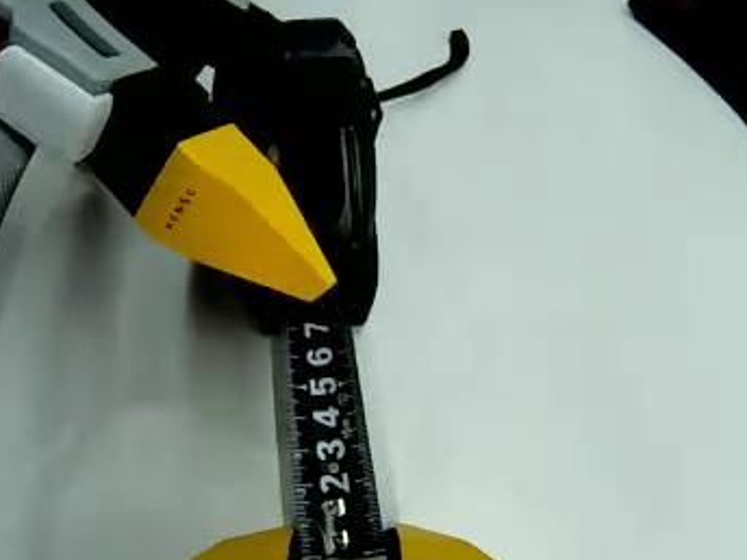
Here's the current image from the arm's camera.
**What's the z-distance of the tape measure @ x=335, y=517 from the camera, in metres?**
About 0.107 metres from the camera.

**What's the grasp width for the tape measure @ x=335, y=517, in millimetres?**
Somewhere near 24 millimetres.

